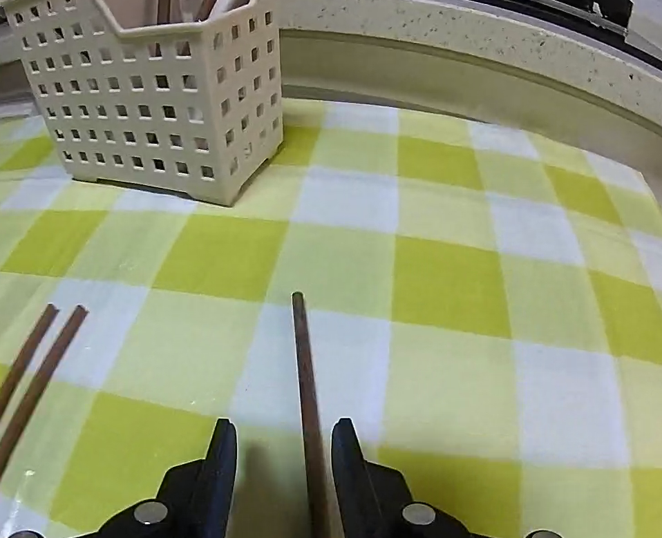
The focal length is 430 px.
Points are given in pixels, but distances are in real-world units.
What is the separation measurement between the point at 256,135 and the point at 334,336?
133mm

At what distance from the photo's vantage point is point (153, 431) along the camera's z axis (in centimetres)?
14.2

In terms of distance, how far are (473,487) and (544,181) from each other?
22.7cm

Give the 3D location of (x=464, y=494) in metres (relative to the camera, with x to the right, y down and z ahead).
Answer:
(0.050, 0.077, 0.130)

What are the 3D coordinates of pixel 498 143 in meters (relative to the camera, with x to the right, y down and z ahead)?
(0.133, -0.102, 0.311)

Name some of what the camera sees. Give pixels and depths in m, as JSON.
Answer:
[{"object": "loose chopstick", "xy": [314, 427], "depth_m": 0.147}, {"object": "tabletop", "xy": [486, 289], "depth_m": 0.200}]

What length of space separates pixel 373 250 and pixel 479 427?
0.334ft

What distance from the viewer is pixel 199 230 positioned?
8.80 inches

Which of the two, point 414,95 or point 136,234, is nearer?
point 136,234

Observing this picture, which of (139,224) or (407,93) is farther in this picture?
(407,93)

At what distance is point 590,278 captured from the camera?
0.211m

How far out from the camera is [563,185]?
0.911 feet

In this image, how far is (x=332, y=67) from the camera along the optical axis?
361 mm

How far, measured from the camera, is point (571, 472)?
0.135 metres

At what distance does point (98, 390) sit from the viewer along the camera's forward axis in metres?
0.152

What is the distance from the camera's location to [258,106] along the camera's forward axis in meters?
0.234

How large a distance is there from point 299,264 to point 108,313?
0.095 meters

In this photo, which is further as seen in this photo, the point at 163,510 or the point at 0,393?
the point at 0,393
